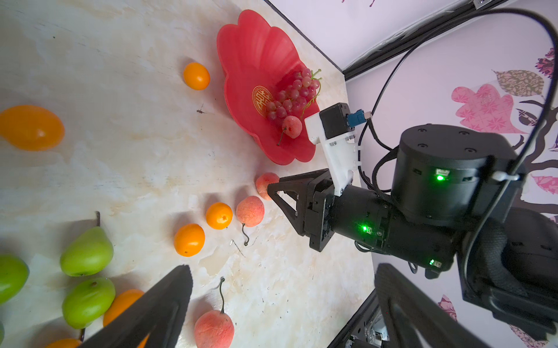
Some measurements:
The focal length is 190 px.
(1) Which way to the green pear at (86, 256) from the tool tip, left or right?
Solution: With the gripper as reference, the green pear at (86, 256) sits to the left.
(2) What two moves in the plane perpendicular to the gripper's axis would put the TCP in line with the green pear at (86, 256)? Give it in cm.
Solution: The in-plane displacement from the gripper axis to the green pear at (86, 256) amounts to 15 centimetres to the left and 4 centimetres down.
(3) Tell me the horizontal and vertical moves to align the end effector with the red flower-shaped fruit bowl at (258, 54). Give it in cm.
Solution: Aiming the tool tip at the red flower-shaped fruit bowl at (258, 54) without moving forward requires 4 centimetres to the left and 10 centimetres up.
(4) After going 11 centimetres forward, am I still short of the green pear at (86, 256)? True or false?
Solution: False.
